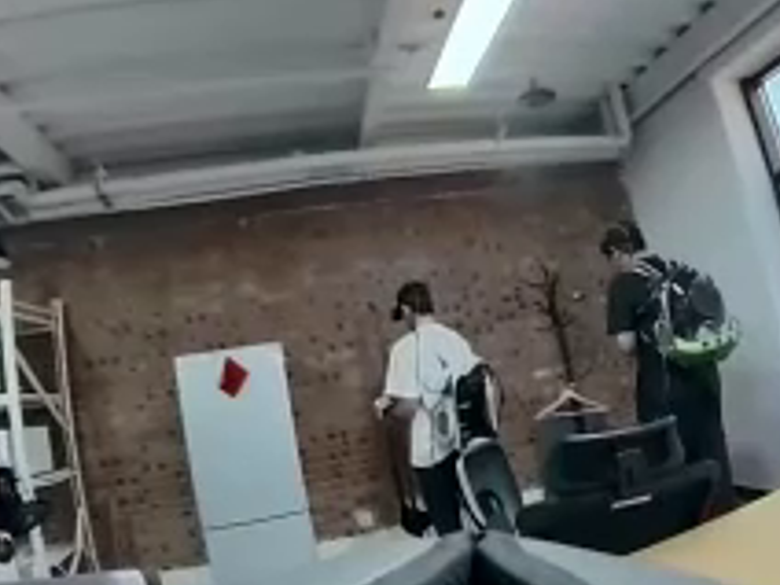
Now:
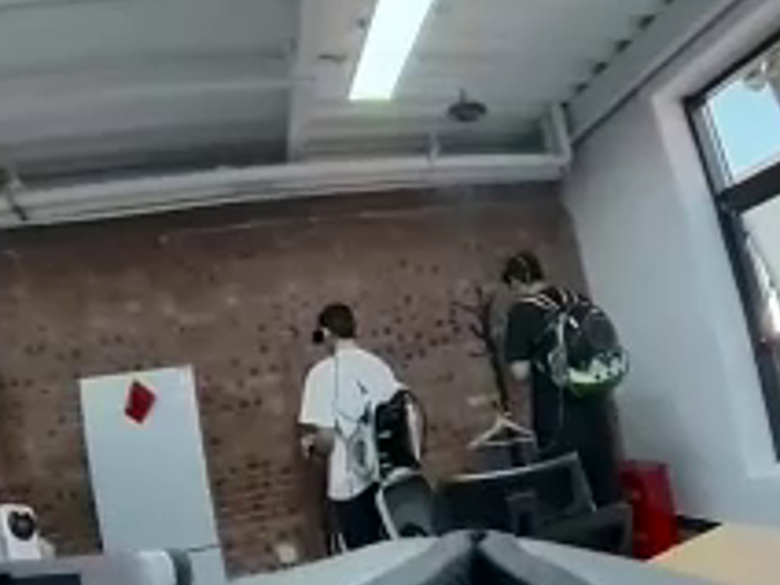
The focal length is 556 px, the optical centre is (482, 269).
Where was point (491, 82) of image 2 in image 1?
[560, 69]
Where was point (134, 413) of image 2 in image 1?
[228, 387]
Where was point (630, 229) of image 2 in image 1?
[690, 208]
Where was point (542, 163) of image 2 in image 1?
[603, 144]
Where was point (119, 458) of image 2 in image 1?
[215, 429]
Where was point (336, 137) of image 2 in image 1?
[408, 122]
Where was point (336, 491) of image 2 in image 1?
[419, 459]
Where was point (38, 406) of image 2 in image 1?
[126, 383]
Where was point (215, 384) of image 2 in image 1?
[296, 359]
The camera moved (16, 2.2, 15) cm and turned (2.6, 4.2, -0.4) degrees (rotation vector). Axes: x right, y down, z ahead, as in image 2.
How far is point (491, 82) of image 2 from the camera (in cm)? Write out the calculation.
Same point in image 1: (560, 69)
Lens distortion: too large to triangulate
Depth by eye ≈ 319.2 cm
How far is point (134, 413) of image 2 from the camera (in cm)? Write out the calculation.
Same point in image 1: (228, 387)
Lens distortion: too large to triangulate
Depth by eye ≈ 220.6 cm
